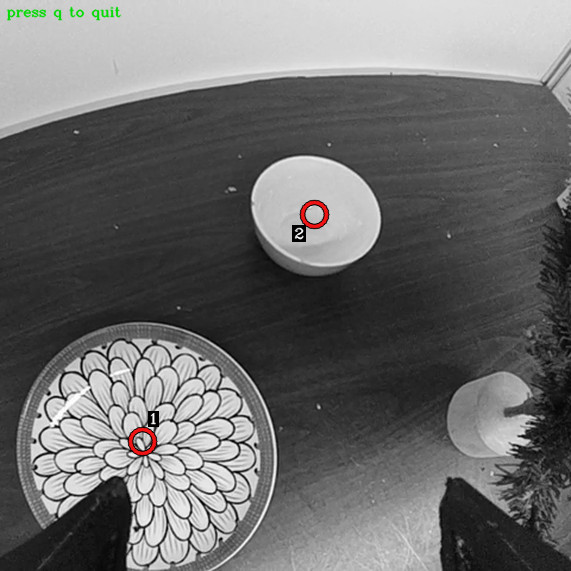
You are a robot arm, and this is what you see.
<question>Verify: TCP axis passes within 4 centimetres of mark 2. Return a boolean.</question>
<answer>true</answer>
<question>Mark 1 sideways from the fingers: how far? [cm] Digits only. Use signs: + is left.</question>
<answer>+11.6</answer>
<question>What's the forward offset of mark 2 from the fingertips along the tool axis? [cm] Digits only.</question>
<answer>32.9</answer>
